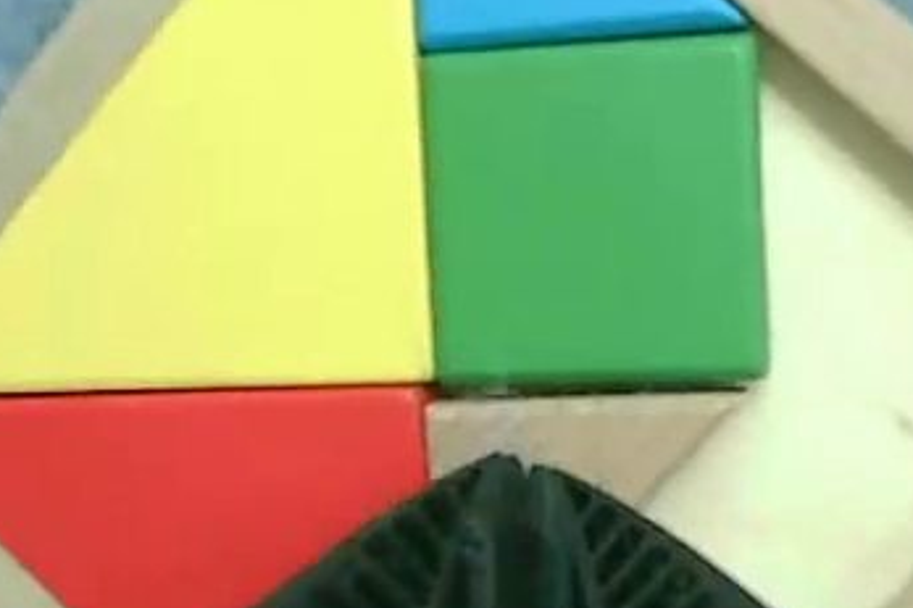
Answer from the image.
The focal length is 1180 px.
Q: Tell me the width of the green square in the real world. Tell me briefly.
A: It's about 3.6cm across.
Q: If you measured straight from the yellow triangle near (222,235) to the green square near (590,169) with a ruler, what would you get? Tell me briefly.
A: That's roughly 4.3cm.
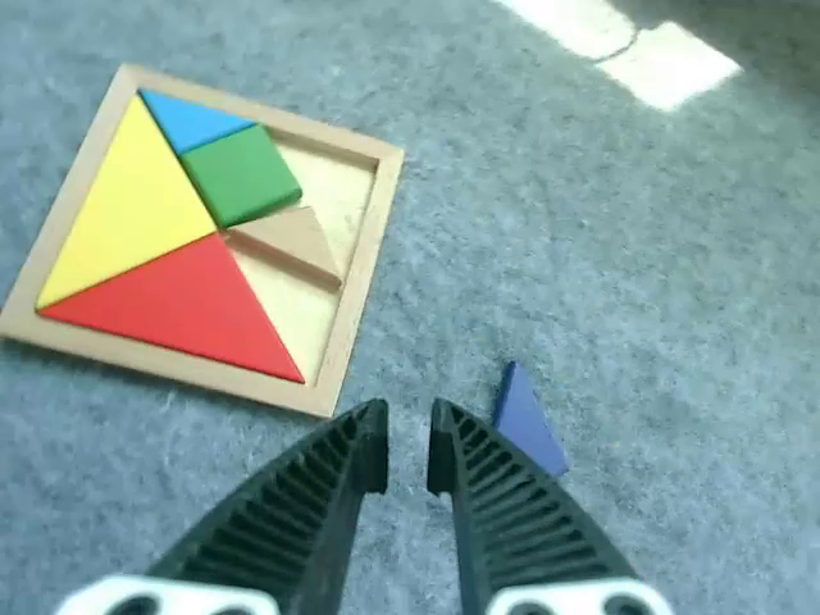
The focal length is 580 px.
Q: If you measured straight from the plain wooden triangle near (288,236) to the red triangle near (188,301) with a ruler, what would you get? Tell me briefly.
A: That's roughly 4.5cm.
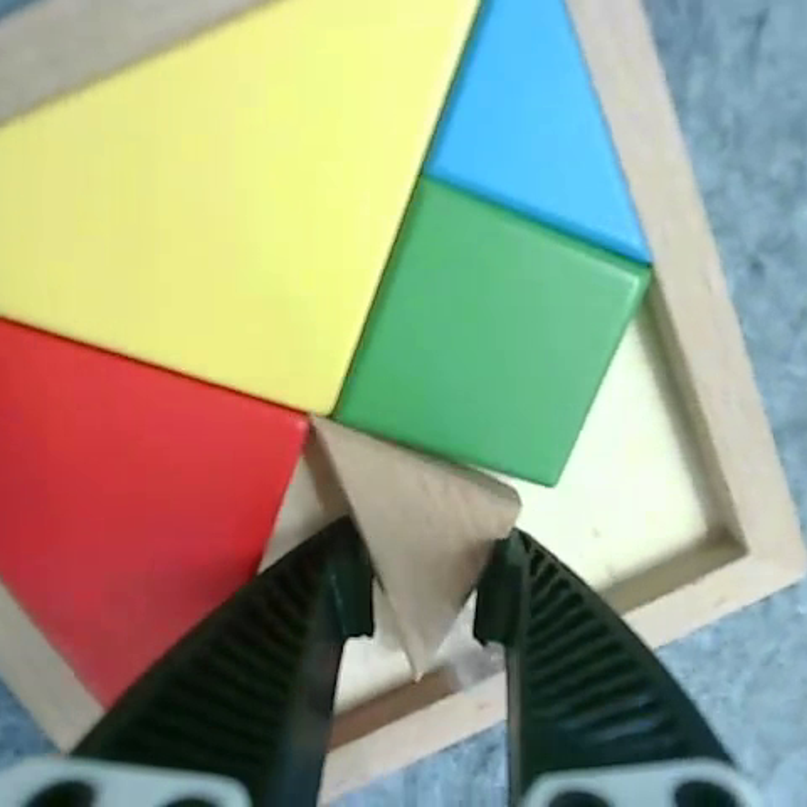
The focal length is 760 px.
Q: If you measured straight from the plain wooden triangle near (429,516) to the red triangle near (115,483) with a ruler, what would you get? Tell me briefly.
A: That's roughly 4.5cm.
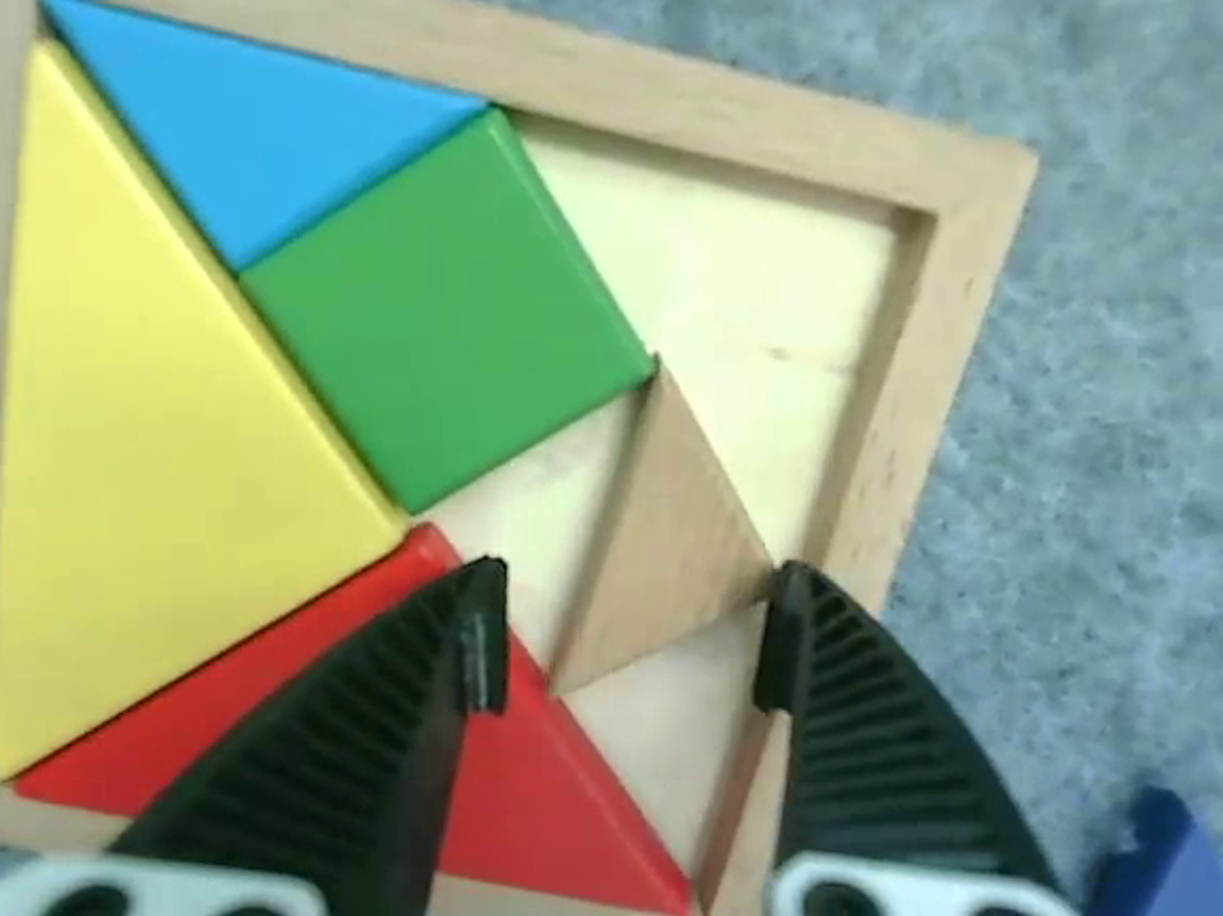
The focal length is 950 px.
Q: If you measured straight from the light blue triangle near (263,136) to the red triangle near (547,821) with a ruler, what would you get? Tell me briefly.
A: That's roughly 10.8cm.
